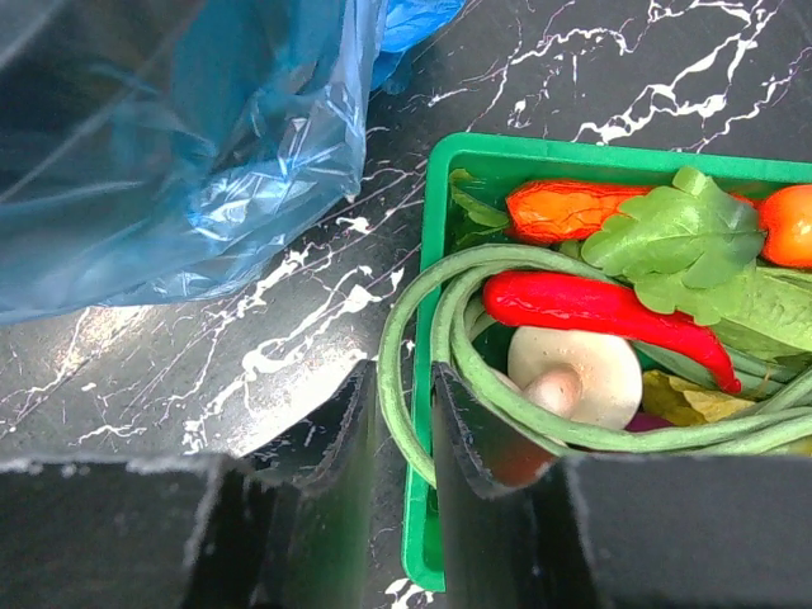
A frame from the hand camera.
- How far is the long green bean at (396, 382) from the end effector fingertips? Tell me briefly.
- 3.7 in in a straight line.
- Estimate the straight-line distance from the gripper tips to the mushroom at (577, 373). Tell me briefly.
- 6.5 in in a straight line.
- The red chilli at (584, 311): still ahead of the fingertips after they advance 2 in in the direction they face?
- yes
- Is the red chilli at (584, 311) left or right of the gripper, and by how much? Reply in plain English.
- 3.7 in right to line up with the red chilli at (584, 311).
